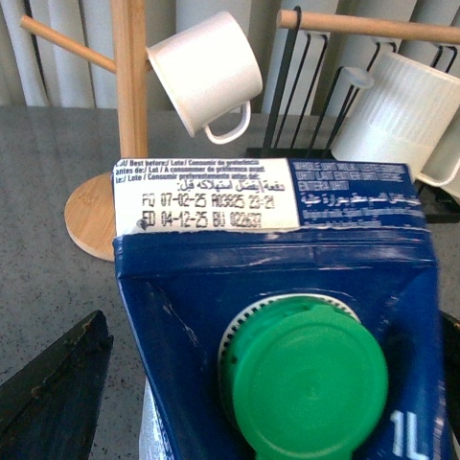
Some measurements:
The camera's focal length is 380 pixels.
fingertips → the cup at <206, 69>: 20.9 centimeters.
